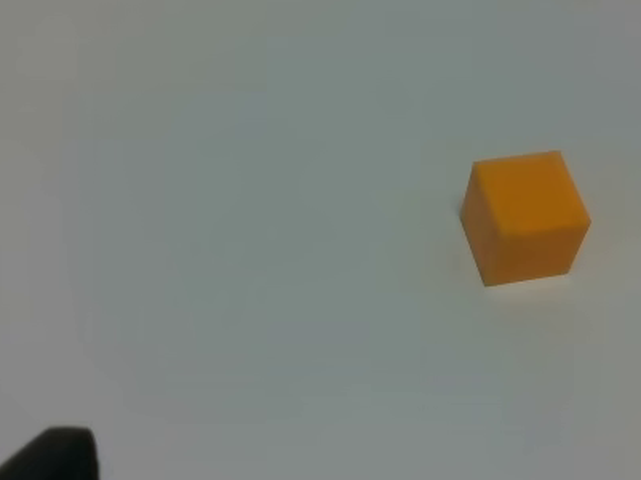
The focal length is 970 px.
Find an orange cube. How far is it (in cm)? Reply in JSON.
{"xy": [526, 216], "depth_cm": 32.5}
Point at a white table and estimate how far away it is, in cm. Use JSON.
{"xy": [178, 152], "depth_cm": 37.8}
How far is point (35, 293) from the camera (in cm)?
33.1
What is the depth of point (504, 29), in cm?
43.7
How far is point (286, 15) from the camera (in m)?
0.44
